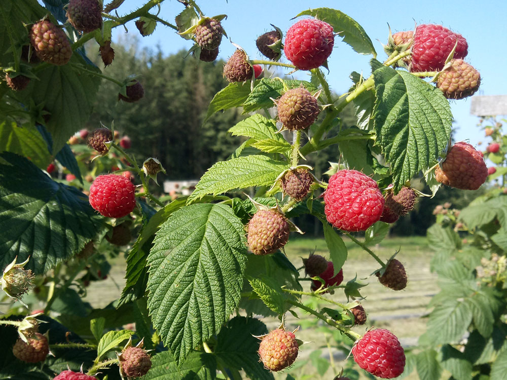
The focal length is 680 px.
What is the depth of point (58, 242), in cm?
26.9
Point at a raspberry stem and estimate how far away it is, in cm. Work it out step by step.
Pixel: (272, 63)
Endpoints: (250, 61), (295, 66)
Size in pixels = √((295 − 250)² + (66 − 61)²) = 45 px
Real size ≈ 1.7 cm
Depth = focal length × real size / size in pixels = 680 × 1.7 / 45 = 25.7 cm
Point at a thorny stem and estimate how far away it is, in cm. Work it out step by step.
Pixel: (327, 320)
Endpoints: (288, 299), (360, 338)
Size in pixels = √((360 − 288)² + (338 − 299)²) = 82 px
Real size ≈ 3.0 cm
Depth = focal length × real size / size in pixels = 680 × 3.0 / 82 = 24.9 cm
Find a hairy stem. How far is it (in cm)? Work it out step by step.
Pixel: (365, 249)
Endpoints: (344, 232), (385, 265)
Size in pixels = √((385 − 344)² + (265 − 232)²) = 53 px
Real size ≈ 2.1 cm
Depth = focal length × real size / size in pixels = 680 × 2.1 / 53 = 26.9 cm
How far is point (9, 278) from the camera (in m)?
0.238
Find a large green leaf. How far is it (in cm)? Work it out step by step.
Pixel: (195, 275)
Endpoints: (176, 360), (212, 205)
Size in pixels = √((212 − 176)² + (360 − 205)²) = 159 px
Real size ≈ 5.2 cm
Depth = focal length × real size / size in pixels = 680 × 5.2 / 159 = 22.2 cm
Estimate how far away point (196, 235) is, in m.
0.228
